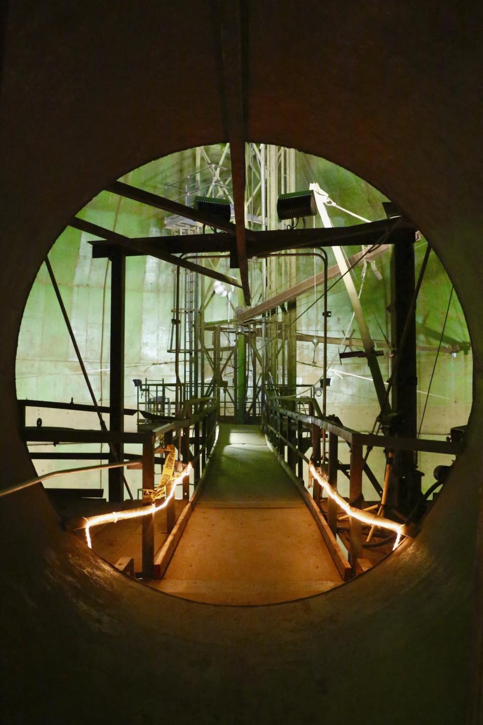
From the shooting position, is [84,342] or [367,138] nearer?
[367,138]

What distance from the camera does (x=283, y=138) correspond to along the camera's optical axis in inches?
116

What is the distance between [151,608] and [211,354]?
1558 cm

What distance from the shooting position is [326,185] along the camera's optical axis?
586 inches

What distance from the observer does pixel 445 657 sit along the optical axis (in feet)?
4.56

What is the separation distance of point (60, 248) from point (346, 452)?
12.0m

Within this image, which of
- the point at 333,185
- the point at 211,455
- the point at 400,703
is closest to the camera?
the point at 400,703

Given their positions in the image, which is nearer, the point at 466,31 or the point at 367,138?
the point at 466,31

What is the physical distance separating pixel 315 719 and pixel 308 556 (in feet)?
6.25

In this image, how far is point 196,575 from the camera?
120 inches

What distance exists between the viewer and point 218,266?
1466 cm

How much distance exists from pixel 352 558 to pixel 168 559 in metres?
1.32

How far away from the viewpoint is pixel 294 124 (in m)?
2.71

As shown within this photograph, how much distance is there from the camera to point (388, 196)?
294 cm

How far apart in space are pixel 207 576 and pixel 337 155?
305 cm

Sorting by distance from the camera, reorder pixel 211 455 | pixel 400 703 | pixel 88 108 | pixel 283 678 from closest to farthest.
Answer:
pixel 400 703 → pixel 283 678 → pixel 88 108 → pixel 211 455

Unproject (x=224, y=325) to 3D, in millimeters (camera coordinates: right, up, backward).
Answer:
(-597, 1254, -14797)

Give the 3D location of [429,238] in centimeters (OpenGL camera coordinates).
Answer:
(114, 75, -260)

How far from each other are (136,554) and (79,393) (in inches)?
496

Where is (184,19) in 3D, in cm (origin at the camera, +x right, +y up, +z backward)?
(-26, 154, -193)

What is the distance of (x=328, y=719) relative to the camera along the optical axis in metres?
1.46

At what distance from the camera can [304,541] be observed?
3633 mm

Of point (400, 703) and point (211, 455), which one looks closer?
point (400, 703)
